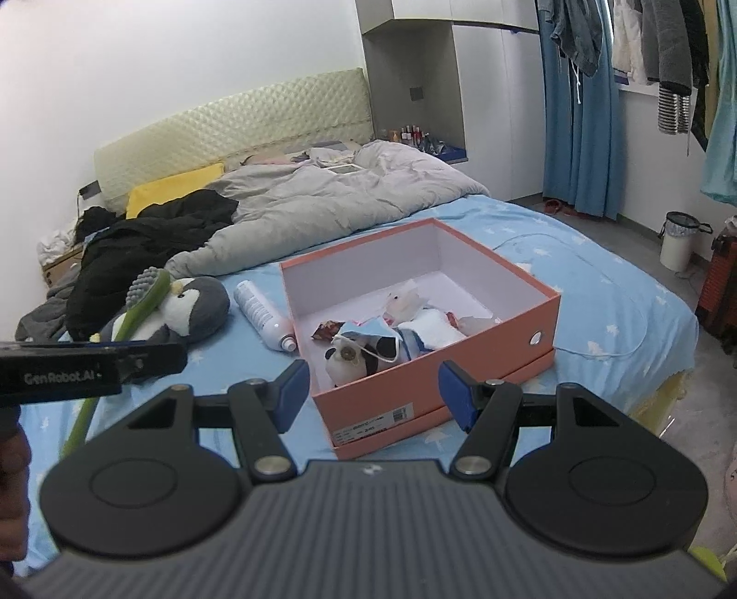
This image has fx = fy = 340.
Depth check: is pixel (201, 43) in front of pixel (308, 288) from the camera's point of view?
no
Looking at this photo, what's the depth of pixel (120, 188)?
5.4 ft
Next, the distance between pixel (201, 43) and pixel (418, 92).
4.9 ft
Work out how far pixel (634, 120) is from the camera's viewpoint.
4.8 ft
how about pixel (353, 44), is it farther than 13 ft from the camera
no
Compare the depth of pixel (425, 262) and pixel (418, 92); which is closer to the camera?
pixel (425, 262)
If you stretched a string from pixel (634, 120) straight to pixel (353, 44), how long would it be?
6.1 ft
